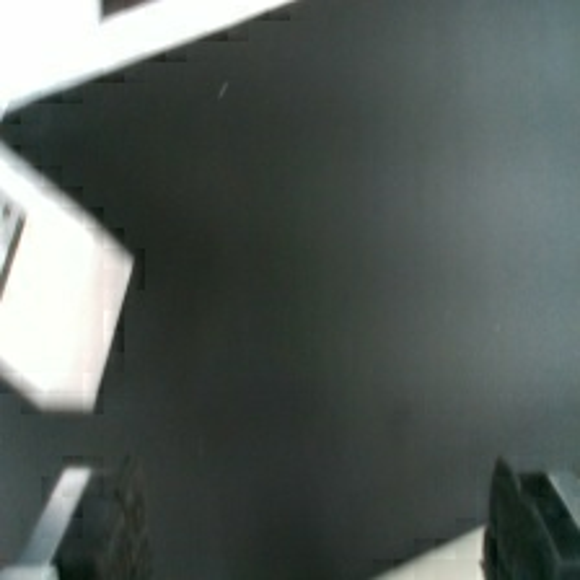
Question: What's the z-distance of the surface at (464, 249) from the camera?
A) 3in
B) 14in
C) 29in
D) 6in
Answer: D) 6in

Question: Could you tell me how far apart the surface at (99, 53) and the surface at (363, 73) really are?
A) 8in
B) 4in
Answer: B) 4in

Question: How far back from the lens is the surface at (506, 154)?
A) 6in
B) 11in
Answer: A) 6in

Question: How far from the camera would you say the surface at (412, 524) is?
A) 6in
B) 3in
C) 4in
D) 2in
Answer: A) 6in

Question: From the camera, how far is the surface at (363, 446)?
A) 13in
B) 3in
C) 6in
D) 28in
Answer: C) 6in

Question: Give me the range from the camera to the surface at (485, 423).
A) 6in
B) 12in
Answer: A) 6in

Question: The surface at (99, 53): less than 3in from camera?
A) No
B) Yes
Answer: A) No

